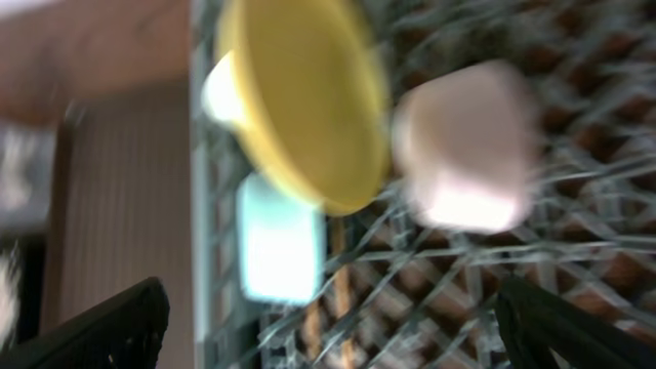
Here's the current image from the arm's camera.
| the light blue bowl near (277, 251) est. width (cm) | 6 |
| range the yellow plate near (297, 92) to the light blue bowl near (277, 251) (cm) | 11 |
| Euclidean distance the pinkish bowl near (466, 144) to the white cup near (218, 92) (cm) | 20 |
